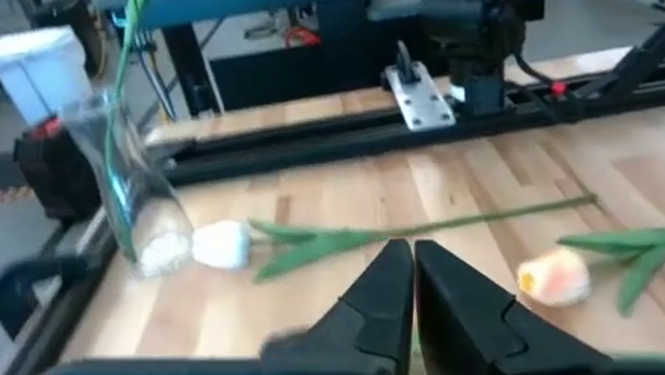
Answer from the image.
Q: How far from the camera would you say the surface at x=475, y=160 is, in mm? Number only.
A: 455
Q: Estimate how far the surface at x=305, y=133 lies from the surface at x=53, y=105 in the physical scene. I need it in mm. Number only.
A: 2609
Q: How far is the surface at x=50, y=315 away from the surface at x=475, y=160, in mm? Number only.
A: 374
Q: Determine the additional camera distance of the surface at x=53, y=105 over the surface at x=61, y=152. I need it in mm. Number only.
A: 662
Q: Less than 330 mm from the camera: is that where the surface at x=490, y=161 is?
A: no
